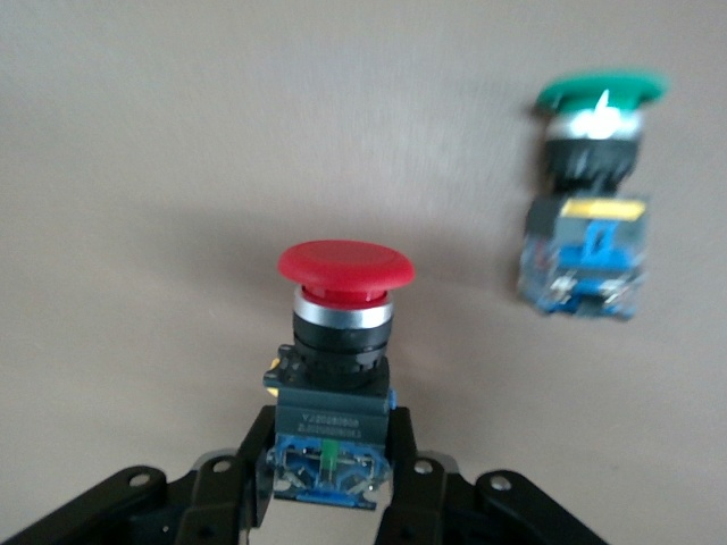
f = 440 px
width of the black component seen at (584, 165) (mm)? Digits only.
=> 16
what depth is the red button seen at (349, 275) at
Measure in mm. Digits only.
=> 118
